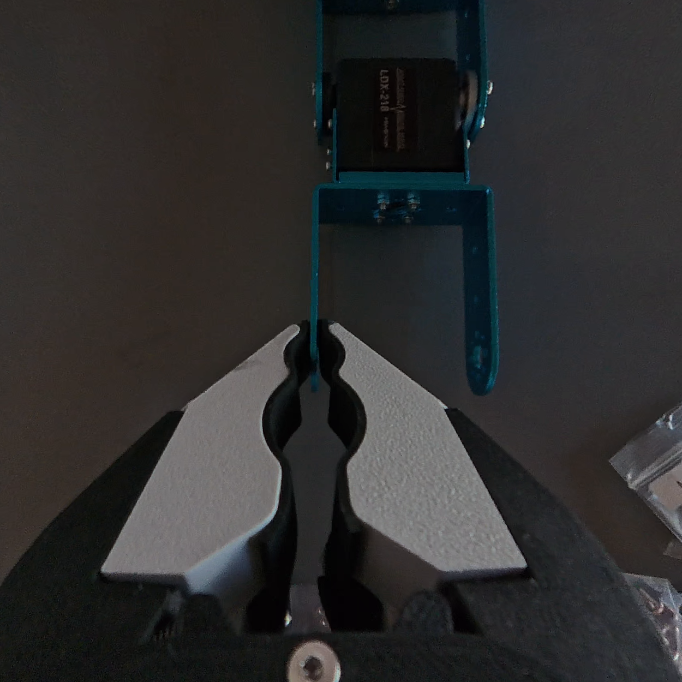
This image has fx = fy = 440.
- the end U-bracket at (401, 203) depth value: 15cm
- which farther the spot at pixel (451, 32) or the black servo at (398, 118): the spot at pixel (451, 32)
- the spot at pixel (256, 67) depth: 18cm
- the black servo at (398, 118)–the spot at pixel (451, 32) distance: 6cm
